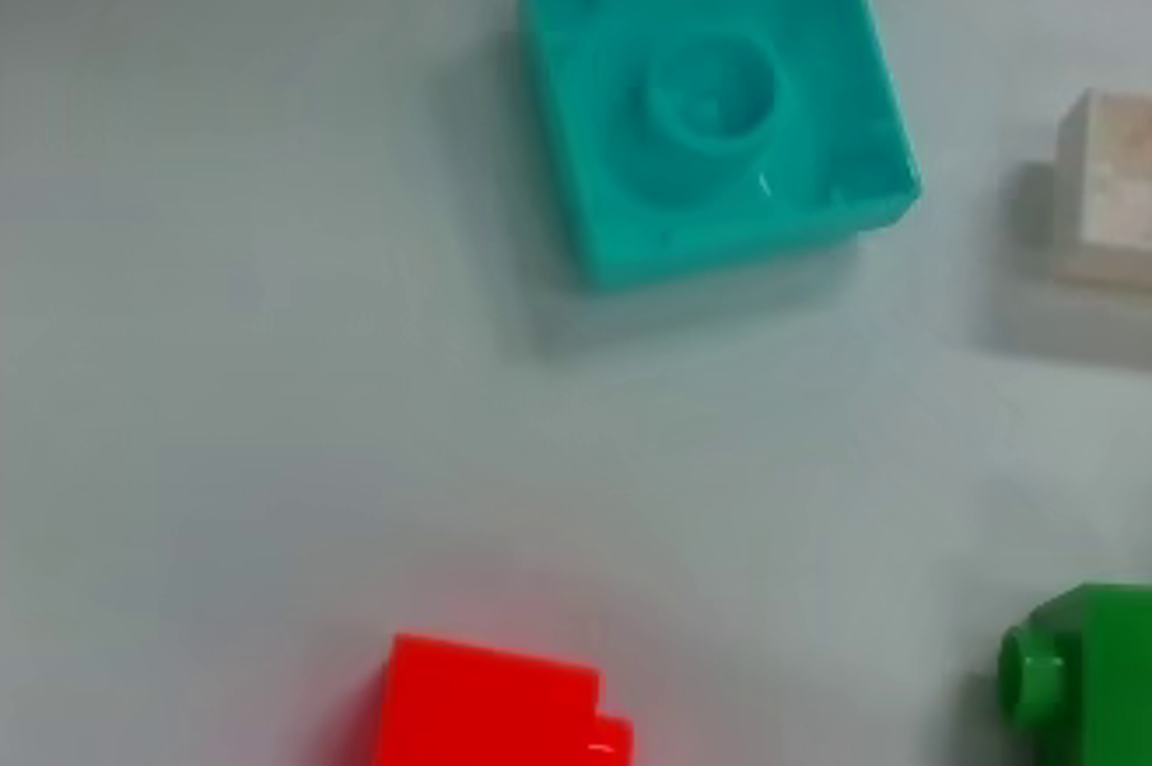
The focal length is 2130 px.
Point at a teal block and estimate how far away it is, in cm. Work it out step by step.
Position in the image: (719, 113)
Edge pixels: (546, 130), (885, 57)
Apparent size = √((885 - 546)² + (130 - 57)²) = 347 px
Physical size ≈ 3.3 cm
Distance from the camera = focal length × physical size / apparent size = 2130 × 3.3 / 347 = 20.3 cm
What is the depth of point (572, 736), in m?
0.19
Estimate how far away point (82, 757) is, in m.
0.20
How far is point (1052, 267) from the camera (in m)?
0.21
